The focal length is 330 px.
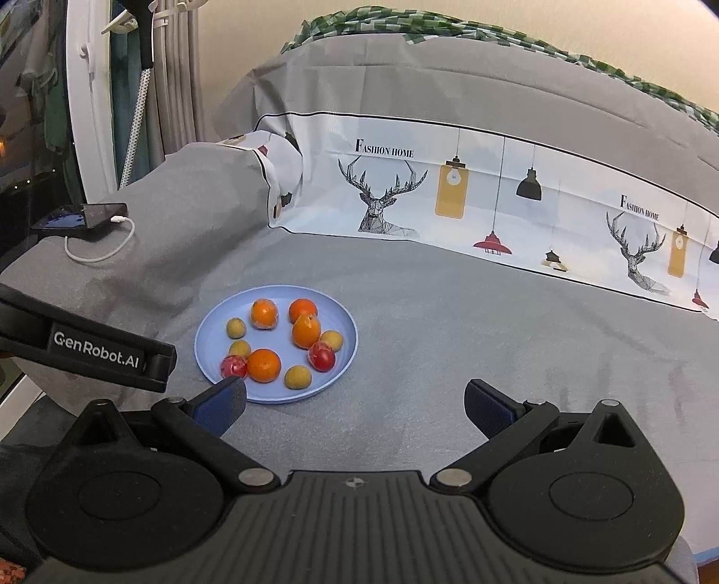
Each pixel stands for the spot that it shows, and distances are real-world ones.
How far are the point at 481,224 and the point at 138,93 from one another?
875mm

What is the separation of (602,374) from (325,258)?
19.13 inches

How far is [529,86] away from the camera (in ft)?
1.754

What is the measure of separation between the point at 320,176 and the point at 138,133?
0.489 metres

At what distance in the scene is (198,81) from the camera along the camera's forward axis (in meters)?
0.859

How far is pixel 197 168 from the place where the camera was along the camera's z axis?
482 mm

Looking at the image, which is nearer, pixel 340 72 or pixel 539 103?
pixel 539 103

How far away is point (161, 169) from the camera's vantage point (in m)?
0.494

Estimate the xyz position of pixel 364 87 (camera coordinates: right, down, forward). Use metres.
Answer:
(0.017, -0.466, 0.626)

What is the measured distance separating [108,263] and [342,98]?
23.11 inches

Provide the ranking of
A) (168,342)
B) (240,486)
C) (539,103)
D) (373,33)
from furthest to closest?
(373,33) → (539,103) → (168,342) → (240,486)

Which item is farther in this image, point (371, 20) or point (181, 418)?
point (371, 20)

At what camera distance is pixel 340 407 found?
343mm

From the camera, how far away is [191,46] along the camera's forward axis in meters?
0.756

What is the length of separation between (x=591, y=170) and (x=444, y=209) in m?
0.356

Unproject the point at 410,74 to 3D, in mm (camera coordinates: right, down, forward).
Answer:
(114, -484, 592)

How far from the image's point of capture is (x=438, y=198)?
0.672 metres

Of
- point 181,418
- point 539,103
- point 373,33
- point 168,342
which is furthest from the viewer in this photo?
point 373,33

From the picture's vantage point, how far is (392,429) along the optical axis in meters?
0.322

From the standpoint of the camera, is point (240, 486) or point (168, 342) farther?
point (168, 342)

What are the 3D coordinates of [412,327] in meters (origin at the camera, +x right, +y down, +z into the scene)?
(0.075, 0.034, 0.449)

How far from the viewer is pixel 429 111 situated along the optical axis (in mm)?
613

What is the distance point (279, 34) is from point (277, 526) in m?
1.088
